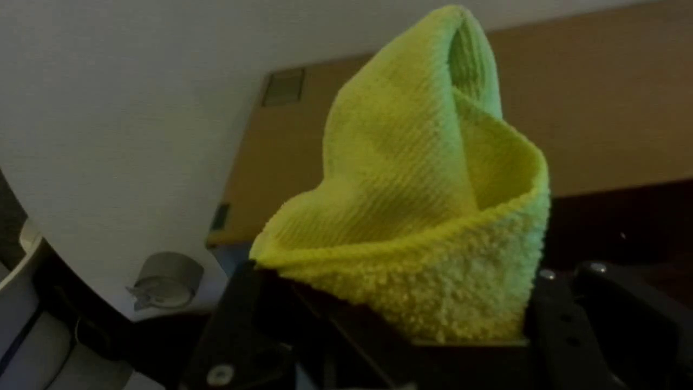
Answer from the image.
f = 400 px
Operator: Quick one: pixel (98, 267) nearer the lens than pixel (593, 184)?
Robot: No.
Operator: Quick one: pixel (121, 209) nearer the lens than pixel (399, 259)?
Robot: No.
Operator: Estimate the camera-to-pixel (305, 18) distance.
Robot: Approx. 403 mm.
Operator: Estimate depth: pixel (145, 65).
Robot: Approx. 434 mm.
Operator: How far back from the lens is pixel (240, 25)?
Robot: Approx. 408 mm.
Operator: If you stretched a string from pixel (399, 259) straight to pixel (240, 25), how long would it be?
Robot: Approx. 383 mm.
